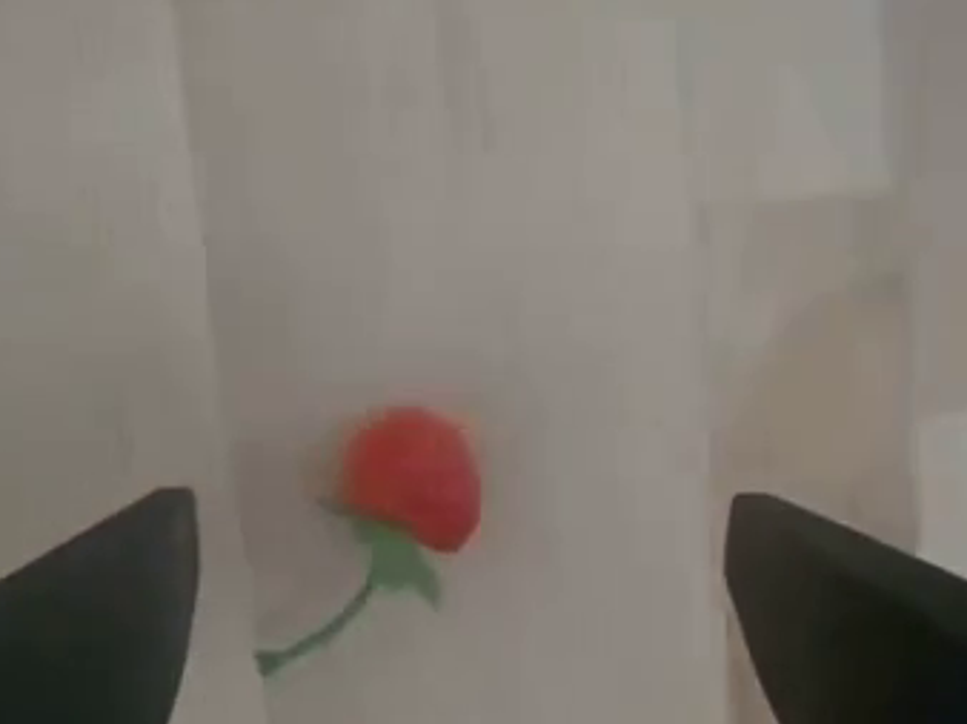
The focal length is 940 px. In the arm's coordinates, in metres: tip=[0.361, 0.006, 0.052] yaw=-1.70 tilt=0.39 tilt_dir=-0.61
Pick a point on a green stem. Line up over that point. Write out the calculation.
Green stem: at (399, 562)
Spot straight below the gripper: (382, 491)
Error right in the image ≈ 0.004 m
Error up in the image ≈ -0.013 m
Image right, in the arm's axes = (cos(yaw), sin(yaw)) = (cos(-1.70), sin(-1.70)) = (-0.129, -0.992)
Image up, in the arm's axes = (-sin(yaw), cos(yaw)) = (0.992, -0.129)
Move = error right × image right + error up × image up = 0.004 × (-0.129, -0.992) + (-0.013) × (0.992, -0.129) = (-0.013, -0.002) m
Target = tip + move = (0.361, 0.006) + (-0.013, -0.002) = (0.348, 0.004) m
Length of the move = √((-0.013)² + (-0.002)²) = 0.013 m
Lined up before moving (within 0.02 m)? 0.013 < 0.02, so yes
